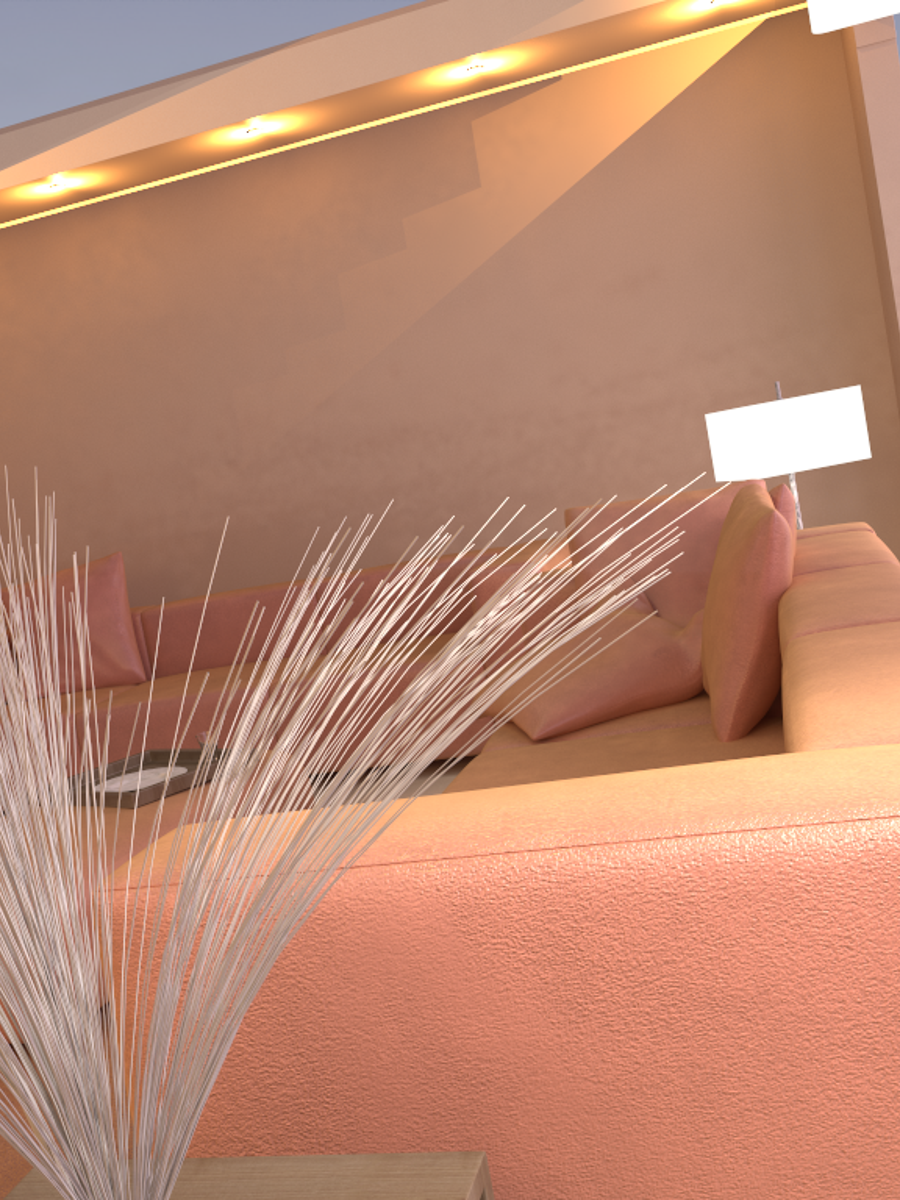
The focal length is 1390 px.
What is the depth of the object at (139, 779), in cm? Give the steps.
Endpoints: (103, 791), (186, 767)
Physical size ≈ 21.6 cm
Apparent size = √((186 - 103)² + (791 - 767)²) = 86 px
Distance from the camera = focal length · physical size / apparent size = 1390 · 21.6 / 86 = 349.1 cm
